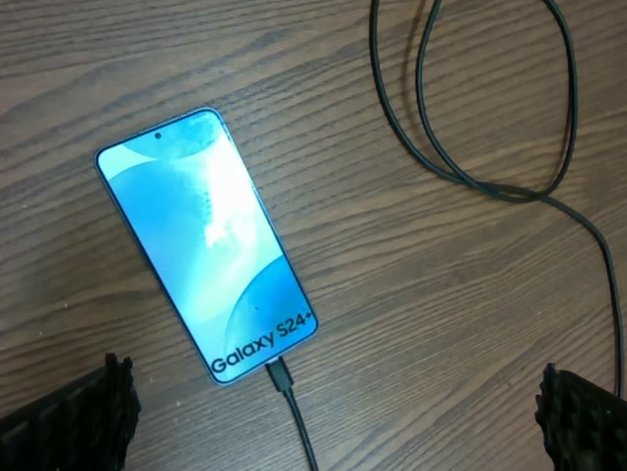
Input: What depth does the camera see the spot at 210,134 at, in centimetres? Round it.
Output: Maybe 26 cm.
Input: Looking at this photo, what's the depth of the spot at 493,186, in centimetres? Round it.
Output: Depth: 32 cm.
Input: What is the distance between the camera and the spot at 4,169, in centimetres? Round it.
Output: The spot at 4,169 sits about 24 cm away.
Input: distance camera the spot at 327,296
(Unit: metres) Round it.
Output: About 0.29 m from the camera.
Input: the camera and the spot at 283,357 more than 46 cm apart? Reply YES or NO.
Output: NO
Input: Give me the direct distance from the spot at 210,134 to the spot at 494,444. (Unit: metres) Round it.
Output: Somewhere around 0.32 m.
